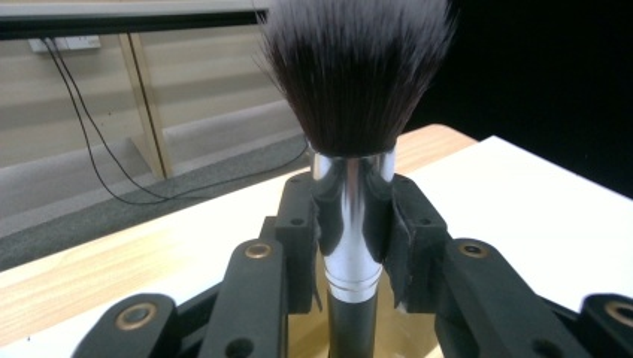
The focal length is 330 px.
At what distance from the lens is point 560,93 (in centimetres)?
88.0

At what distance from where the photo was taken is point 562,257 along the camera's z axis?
31.6 centimetres

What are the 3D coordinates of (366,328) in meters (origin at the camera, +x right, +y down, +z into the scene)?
(0.017, 0.051, 0.111)

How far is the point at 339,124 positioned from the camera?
0.074m

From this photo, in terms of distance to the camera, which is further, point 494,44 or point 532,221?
point 494,44

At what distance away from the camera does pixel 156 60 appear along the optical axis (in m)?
1.178

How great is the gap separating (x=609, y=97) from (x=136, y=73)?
1.425 m

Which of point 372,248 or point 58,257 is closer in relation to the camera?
point 372,248

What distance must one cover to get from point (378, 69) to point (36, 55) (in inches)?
49.73

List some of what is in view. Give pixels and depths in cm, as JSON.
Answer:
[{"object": "makeup brush", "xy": [351, 224], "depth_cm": 8.6}]

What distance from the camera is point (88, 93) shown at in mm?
1076

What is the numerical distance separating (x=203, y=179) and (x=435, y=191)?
4.152 feet

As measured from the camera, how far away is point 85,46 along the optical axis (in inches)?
39.73

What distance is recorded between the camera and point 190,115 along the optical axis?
1.363 metres

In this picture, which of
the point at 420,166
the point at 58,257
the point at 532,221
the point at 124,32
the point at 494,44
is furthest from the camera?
the point at 494,44

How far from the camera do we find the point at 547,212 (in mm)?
371

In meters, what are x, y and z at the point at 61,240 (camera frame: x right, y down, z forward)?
(-0.900, 0.218, 1.132)

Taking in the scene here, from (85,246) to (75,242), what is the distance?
1.043 metres
